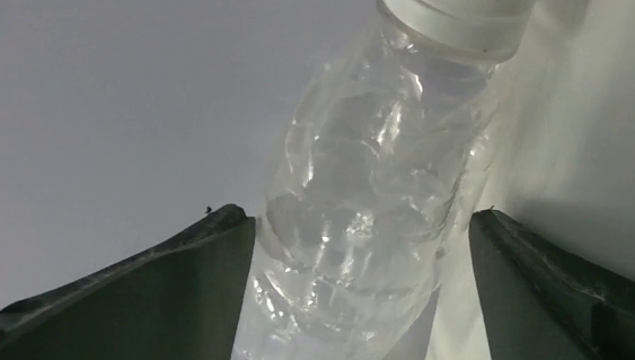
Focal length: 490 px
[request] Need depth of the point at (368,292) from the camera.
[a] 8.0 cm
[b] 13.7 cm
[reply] b
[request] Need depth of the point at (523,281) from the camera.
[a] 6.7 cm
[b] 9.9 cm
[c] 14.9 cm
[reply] b
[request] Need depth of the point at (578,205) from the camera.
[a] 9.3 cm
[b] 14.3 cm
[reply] a
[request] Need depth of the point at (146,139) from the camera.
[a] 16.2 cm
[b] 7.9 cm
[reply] a
